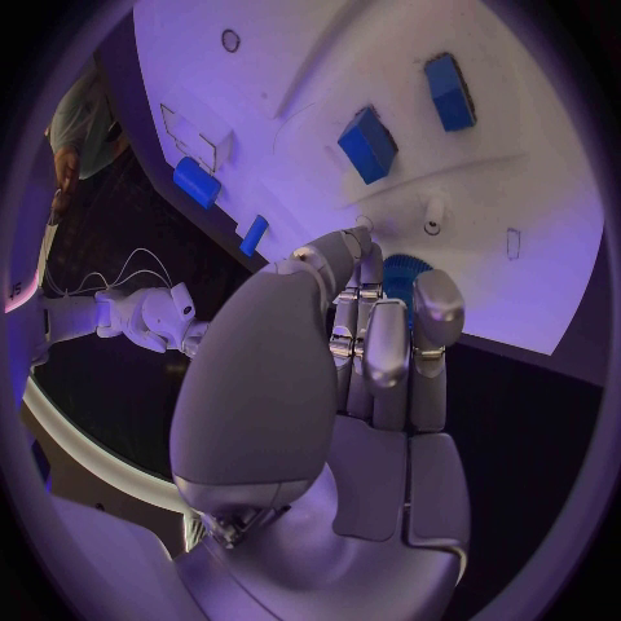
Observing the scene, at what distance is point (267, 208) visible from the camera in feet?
0.568

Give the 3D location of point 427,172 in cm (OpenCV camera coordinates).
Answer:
(5.4, -5.3, 6.2)

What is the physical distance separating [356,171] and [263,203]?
0.386ft

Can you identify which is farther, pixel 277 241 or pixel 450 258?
pixel 277 241

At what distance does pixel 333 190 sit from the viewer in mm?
113

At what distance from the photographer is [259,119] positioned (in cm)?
8.9

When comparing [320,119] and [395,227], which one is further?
[395,227]

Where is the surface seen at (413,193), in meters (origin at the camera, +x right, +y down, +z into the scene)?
(0.058, -0.054, 0.082)

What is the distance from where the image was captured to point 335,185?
0.107 m

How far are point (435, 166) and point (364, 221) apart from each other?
70mm

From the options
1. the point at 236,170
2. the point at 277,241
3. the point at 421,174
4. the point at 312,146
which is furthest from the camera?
the point at 277,241

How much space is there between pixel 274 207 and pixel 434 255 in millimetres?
151

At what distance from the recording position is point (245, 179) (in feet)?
0.516

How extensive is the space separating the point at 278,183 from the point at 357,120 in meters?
0.103

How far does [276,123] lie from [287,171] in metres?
0.035

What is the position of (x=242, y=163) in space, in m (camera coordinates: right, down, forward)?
(-0.068, -0.113, 0.137)

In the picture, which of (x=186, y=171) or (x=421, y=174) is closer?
(x=421, y=174)

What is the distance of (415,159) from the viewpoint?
6.1 cm

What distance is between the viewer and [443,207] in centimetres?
7.5

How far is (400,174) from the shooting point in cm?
7.3

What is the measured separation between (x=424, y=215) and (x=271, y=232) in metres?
0.173

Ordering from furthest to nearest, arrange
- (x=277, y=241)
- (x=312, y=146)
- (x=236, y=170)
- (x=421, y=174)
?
(x=277, y=241) → (x=236, y=170) → (x=312, y=146) → (x=421, y=174)

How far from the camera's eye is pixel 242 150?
12.3 cm
